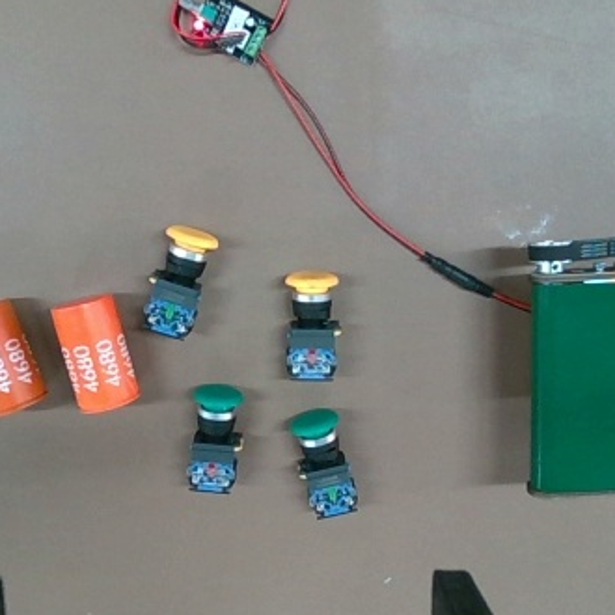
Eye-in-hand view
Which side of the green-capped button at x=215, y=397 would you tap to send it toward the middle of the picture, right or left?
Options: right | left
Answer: left
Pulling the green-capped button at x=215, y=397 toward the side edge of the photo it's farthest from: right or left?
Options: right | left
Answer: right
